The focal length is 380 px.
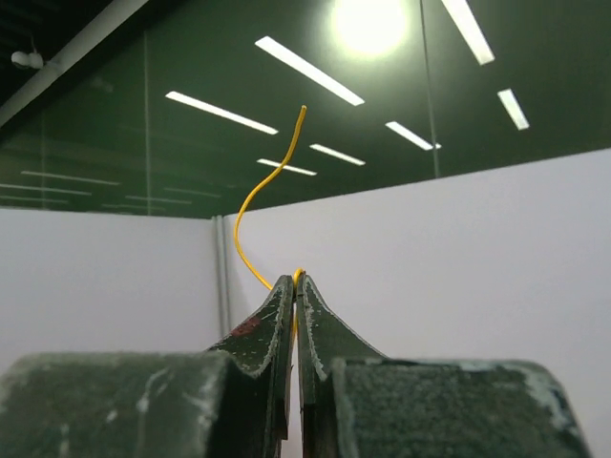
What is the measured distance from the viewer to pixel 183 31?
1.644 meters

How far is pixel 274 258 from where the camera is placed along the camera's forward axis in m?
0.960

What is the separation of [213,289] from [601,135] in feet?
3.054

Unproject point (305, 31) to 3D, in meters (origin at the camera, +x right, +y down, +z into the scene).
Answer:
(0.002, -0.633, 1.168)

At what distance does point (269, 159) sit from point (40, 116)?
2236mm

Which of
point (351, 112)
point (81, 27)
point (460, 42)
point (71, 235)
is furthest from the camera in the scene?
point (81, 27)

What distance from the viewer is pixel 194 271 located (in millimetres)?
988

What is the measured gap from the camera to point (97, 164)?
7.174 feet

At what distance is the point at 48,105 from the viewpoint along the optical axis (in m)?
2.565

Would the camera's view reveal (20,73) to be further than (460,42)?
Yes

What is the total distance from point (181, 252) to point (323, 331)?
0.934 meters

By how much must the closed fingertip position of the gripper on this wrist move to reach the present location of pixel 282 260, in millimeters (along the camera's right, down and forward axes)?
(-55, 52, 797)

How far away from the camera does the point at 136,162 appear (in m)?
1.936

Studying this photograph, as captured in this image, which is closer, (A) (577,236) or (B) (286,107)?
(A) (577,236)

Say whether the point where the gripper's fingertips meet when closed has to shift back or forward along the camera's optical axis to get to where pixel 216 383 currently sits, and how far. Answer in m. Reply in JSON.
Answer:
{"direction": "back", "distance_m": 0.117}

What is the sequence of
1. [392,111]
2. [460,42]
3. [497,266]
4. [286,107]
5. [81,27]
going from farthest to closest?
1. [81,27]
2. [286,107]
3. [392,111]
4. [460,42]
5. [497,266]

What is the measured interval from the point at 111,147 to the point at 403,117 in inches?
69.34

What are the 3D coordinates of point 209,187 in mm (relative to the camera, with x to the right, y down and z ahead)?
(-419, -196, 1638)

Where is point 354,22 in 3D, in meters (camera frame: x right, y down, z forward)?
(0.136, -0.581, 1.027)

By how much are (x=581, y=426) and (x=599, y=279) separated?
0.225m

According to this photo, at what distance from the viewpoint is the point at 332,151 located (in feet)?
3.687

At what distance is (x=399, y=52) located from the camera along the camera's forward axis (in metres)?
0.945

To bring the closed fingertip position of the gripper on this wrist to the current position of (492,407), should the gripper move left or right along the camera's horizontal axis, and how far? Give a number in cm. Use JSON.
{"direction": "right", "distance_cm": 1.9}

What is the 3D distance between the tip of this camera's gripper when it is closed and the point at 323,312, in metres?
0.046

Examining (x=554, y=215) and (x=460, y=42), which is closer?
(x=554, y=215)

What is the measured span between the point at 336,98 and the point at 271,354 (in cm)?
112.6

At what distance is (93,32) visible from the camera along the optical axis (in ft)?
6.272
